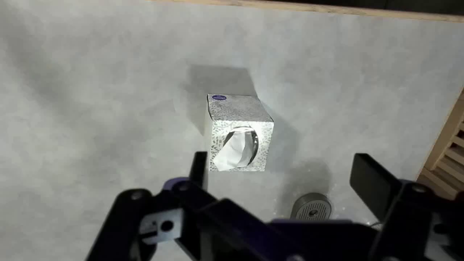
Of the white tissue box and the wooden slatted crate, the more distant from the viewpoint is the wooden slatted crate.
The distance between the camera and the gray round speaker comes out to 749 millimetres.
